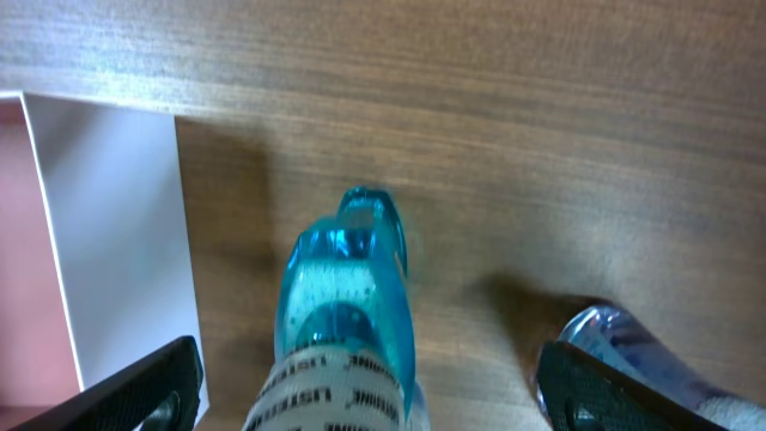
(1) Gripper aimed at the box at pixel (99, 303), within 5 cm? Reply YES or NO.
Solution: NO
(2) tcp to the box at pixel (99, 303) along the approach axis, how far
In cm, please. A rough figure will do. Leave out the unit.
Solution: 6
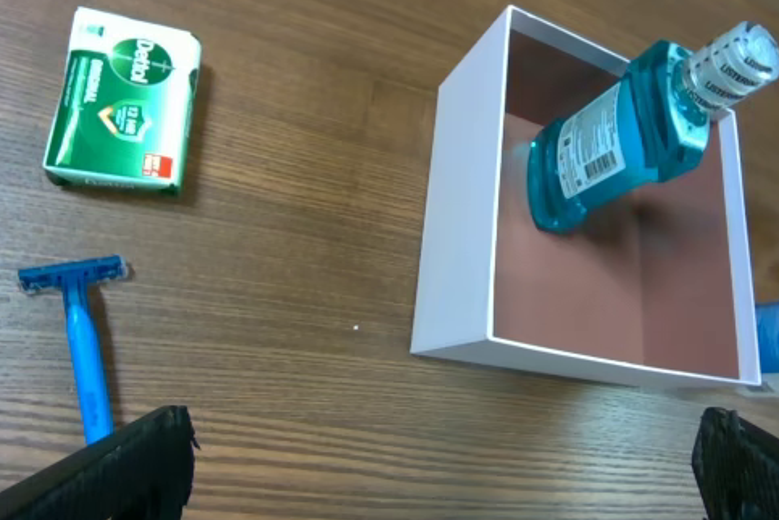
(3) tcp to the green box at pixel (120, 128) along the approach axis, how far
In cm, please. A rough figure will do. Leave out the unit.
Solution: 18
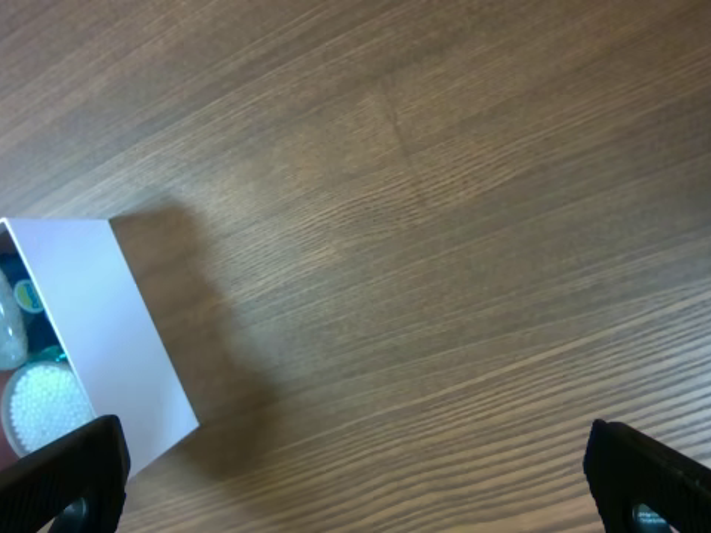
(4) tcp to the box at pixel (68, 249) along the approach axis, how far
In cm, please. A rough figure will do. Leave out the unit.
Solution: 25
